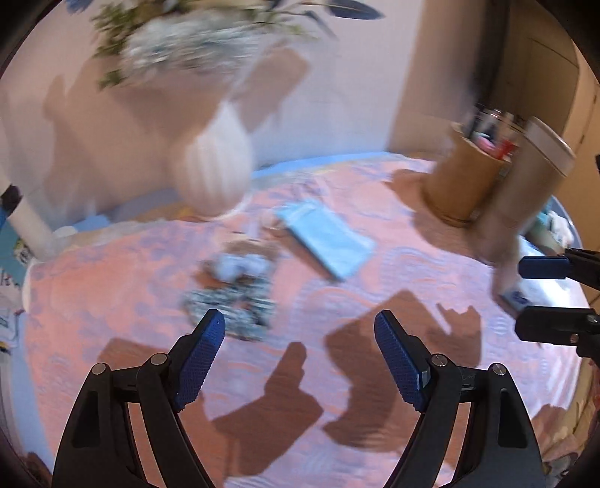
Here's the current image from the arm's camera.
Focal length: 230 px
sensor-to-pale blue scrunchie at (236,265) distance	0.219 m
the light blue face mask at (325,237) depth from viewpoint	0.235 m
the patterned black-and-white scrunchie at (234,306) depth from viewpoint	0.209 m
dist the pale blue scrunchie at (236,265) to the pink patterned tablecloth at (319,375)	0.128 m
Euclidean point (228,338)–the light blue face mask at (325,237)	0.137 m
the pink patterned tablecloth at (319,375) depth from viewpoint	0.173 m
